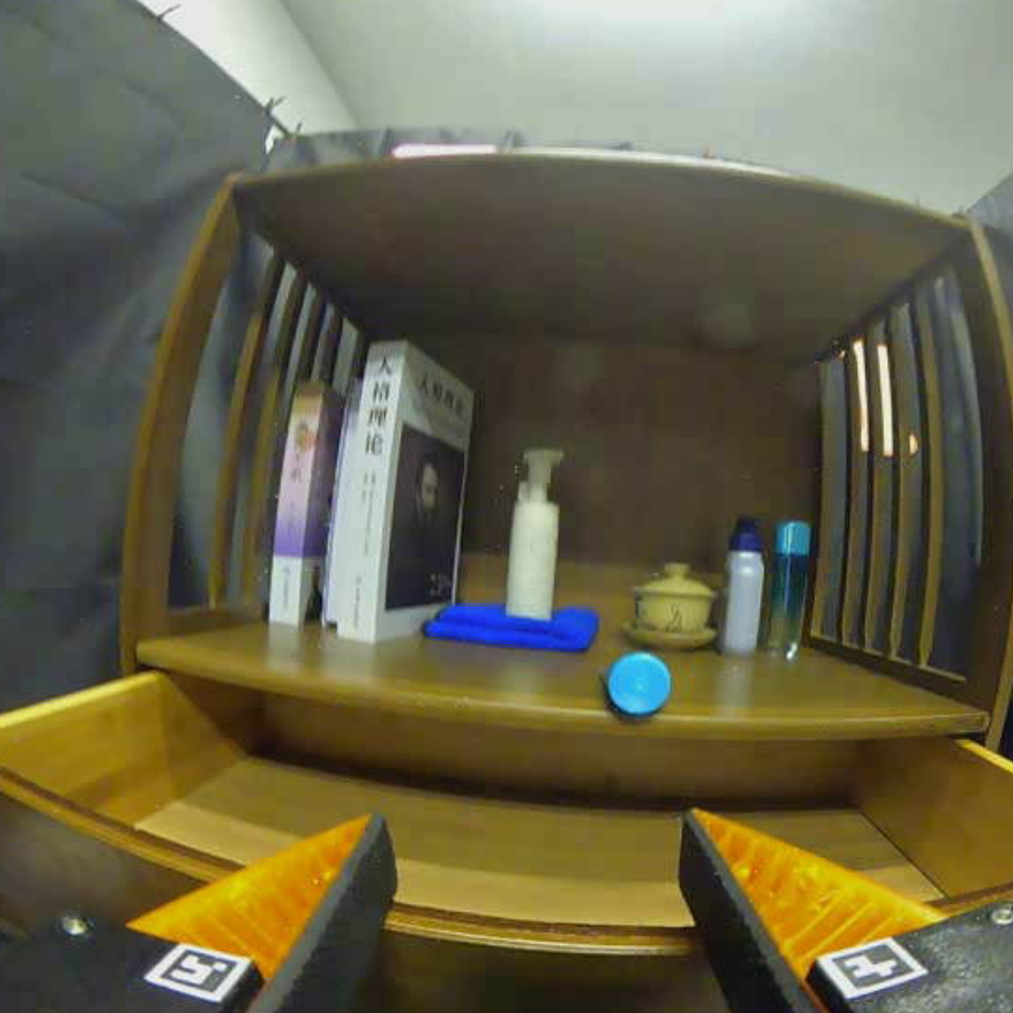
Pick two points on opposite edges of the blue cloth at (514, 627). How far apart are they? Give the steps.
Actual size ≈ 14.4 cm
Edges: (426, 625), (596, 629)
Size in the image = √((596 - 426)² + (629 - 625)²) = 170 px
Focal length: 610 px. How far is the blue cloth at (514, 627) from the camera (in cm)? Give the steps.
Distance = focal length × actual size / size in the image = 610 × 14.4 / 170 = 51.7 cm
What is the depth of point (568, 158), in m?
0.312
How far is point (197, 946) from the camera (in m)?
0.069
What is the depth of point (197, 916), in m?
0.086
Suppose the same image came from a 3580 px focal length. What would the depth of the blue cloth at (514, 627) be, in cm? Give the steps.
Distance = focal length × actual size / size in the image = 3580 × 14.4 / 170 = 303.2 cm
